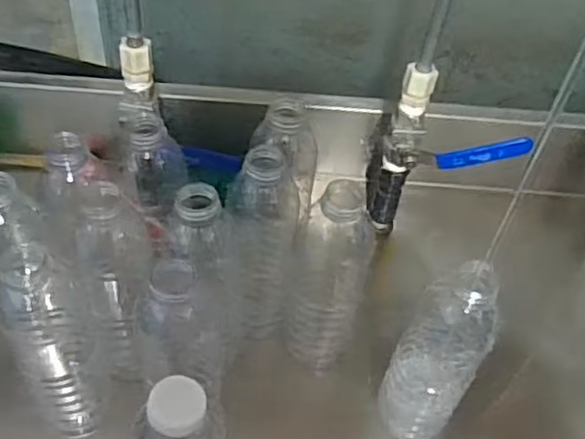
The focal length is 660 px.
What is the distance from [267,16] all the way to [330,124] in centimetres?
14.4

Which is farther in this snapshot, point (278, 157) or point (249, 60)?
point (249, 60)

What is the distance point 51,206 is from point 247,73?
36.7cm

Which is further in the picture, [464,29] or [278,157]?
[464,29]

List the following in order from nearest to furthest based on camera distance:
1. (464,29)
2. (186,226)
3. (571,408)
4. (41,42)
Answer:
(186,226)
(571,408)
(464,29)
(41,42)

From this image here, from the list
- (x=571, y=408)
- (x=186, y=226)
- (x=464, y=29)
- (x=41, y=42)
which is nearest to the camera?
(x=186, y=226)

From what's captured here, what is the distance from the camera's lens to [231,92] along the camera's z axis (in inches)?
28.61

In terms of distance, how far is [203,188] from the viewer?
461mm

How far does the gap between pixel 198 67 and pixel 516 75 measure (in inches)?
14.53

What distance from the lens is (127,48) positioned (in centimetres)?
55.8

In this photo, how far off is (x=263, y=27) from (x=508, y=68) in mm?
285

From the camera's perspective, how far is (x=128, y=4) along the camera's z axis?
2.360ft

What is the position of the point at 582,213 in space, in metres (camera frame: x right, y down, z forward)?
(0.343, -0.007, 0.785)

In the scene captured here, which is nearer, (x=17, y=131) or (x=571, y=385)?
(x=571, y=385)

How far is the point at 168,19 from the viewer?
748mm

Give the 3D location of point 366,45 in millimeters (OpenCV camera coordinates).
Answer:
(84, -198, 756)

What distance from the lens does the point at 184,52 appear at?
0.768 m

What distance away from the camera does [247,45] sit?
776 millimetres

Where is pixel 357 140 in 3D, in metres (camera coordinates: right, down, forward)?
(0.078, -0.095, 0.793)

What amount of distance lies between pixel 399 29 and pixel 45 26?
0.427m

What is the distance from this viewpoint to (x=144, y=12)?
2.403ft

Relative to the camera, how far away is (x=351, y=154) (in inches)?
31.47

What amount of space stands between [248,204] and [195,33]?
1.115ft
